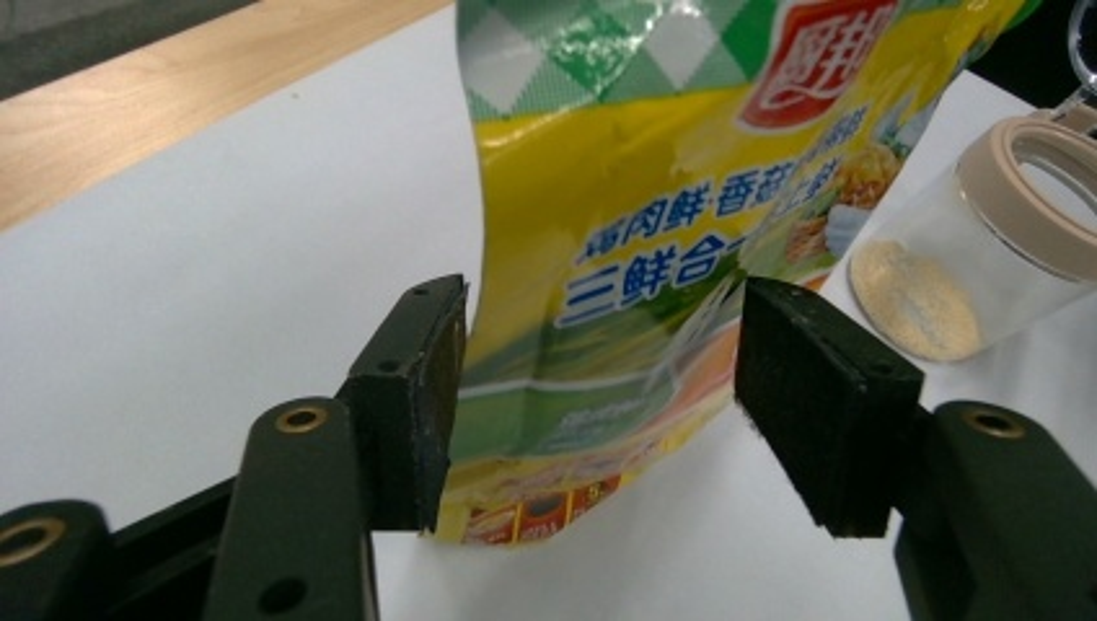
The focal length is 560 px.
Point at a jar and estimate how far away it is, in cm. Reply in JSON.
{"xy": [976, 262], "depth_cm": 24.2}
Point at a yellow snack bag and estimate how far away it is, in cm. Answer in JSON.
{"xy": [699, 125], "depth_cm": 8.3}
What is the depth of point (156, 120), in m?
0.28
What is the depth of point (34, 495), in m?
0.17
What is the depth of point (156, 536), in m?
0.06
